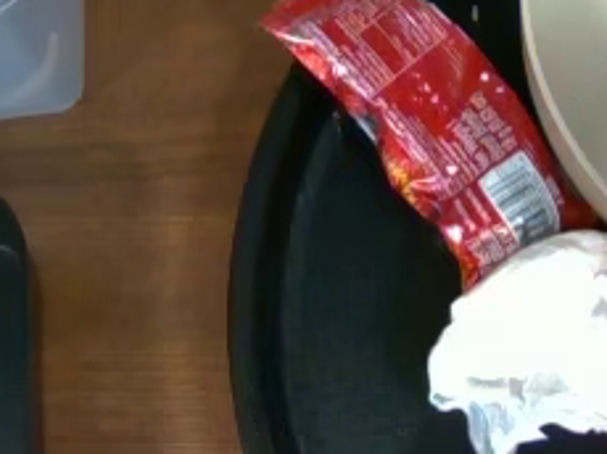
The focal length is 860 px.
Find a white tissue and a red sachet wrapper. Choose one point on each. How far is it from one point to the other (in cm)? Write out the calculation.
White tissue: pixel (560, 352), depth: about 24.8 cm
Red sachet wrapper: pixel (368, 35), depth: about 27.8 cm
Offset in the image plane: about 11.1 cm
Depth offset = 27.8 - 24.8 = 3.0 cm
Straight-line distance = sqrt(offset in the image plane^2 + depth offset^2) = sqrt(11.1^2 + 3.0^2) = 11.5 cm
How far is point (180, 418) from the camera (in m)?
0.280
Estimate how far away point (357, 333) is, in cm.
28.1
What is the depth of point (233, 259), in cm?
27.4
